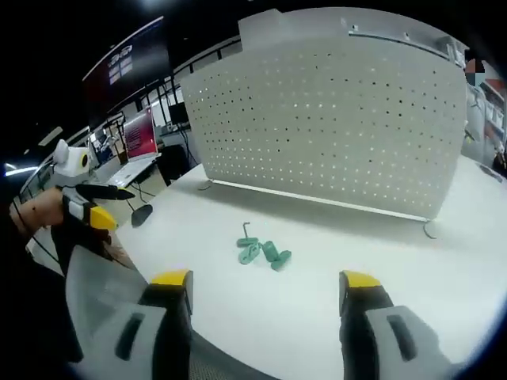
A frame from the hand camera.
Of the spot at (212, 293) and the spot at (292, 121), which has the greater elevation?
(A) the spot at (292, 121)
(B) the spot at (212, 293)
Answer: A
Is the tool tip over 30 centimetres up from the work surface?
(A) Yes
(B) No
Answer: B
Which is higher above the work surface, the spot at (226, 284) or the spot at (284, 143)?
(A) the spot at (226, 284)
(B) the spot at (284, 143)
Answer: B
